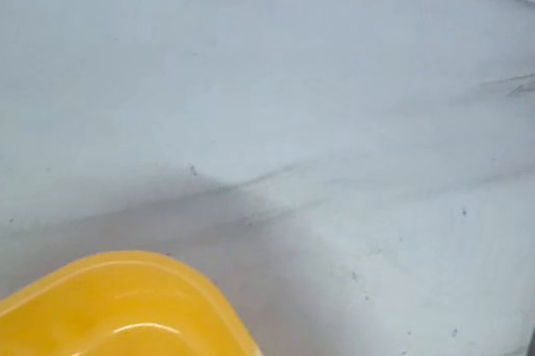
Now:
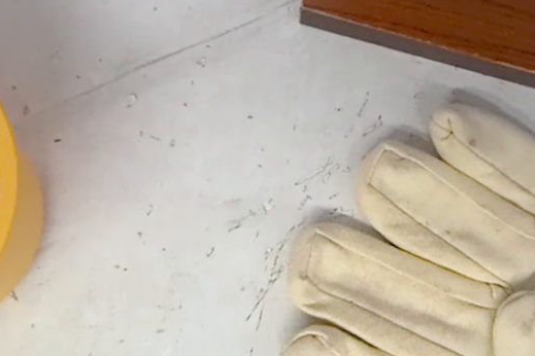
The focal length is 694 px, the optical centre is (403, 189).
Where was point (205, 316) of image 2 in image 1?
out of view
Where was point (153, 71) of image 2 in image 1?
out of view
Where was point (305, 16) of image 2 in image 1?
out of view
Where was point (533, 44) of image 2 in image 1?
out of view
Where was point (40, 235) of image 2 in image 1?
out of view
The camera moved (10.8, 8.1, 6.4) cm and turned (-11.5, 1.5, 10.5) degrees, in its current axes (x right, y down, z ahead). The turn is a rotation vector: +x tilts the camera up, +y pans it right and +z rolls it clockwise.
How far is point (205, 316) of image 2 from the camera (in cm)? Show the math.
Same point in image 1: out of view, so can't triangulate
Estimated depth ~ 28.4 cm
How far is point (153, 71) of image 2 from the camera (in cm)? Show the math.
Same point in image 1: out of view, so can't triangulate
Estimated depth ~ 30.1 cm
